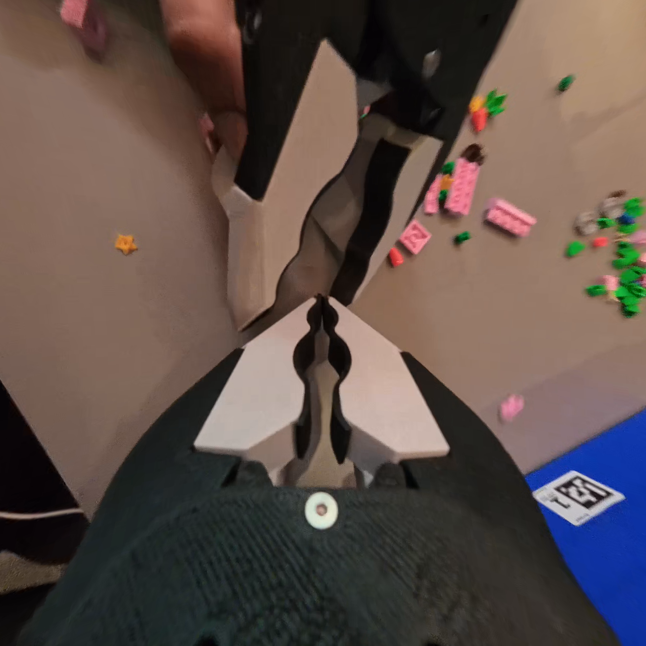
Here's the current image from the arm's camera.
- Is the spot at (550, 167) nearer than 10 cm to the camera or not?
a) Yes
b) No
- b
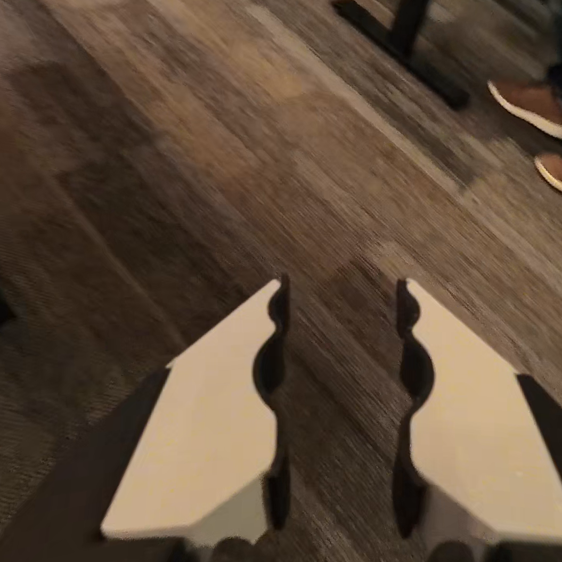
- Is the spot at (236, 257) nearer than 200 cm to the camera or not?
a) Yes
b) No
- a
